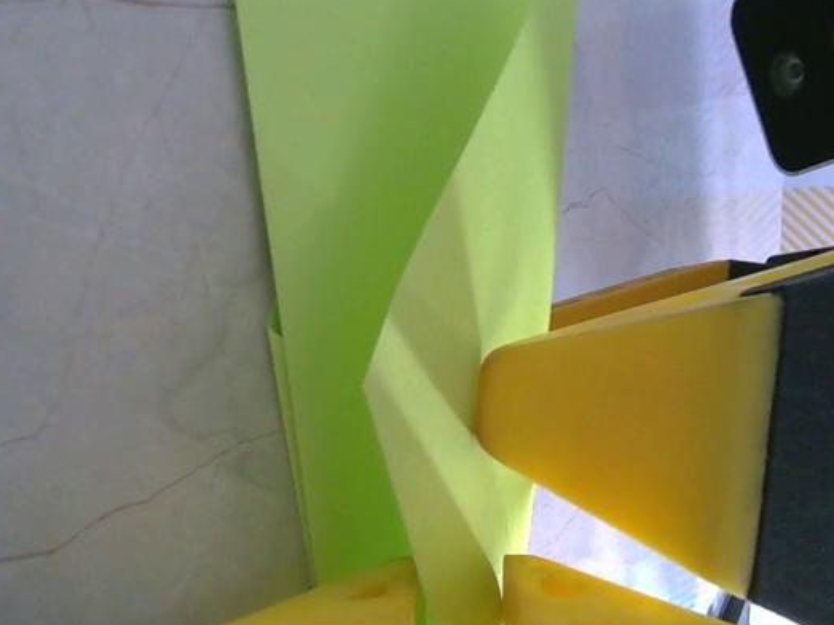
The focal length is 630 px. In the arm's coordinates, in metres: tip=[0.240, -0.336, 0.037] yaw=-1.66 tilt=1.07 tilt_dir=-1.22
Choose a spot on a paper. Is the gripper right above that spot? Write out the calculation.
Paper: at (373, 67)
Going straight down, the gripper lands at: (463, 589)
Error right in the picture ~ 0.001 m
Error up in the picture ~ 0.078 m
Picture right, in the arm's axes = (cos(yaw), sin(yaw)) = (cos(-1.66), sin(-1.66)) = (-0.089, -0.996)
Picture up, in the arm's axes = (-sin(yaw), cos(yaw)) = (0.996, -0.089)
Move = error right * picture right + error up * picture up = 0.001 * (-0.089, -0.996) + 0.078 * (0.996, -0.089) = (0.078, -0.008) m
Goal = tip + move = (0.240, -0.336) + (0.078, -0.008) = (0.318, -0.344) m
Distance to move = sqrt(0.078**2 + (-0.008)**2) = 0.078 m
Lined up (within 0.02 m)? 0.078 >= 0.02, so no
